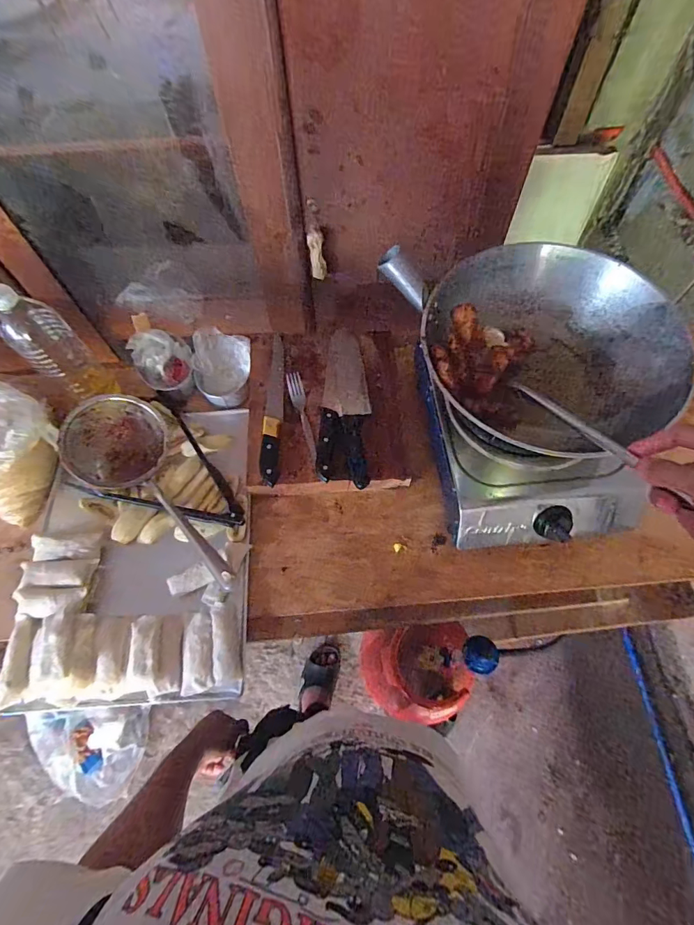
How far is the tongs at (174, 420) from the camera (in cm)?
70.8
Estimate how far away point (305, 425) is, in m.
0.691
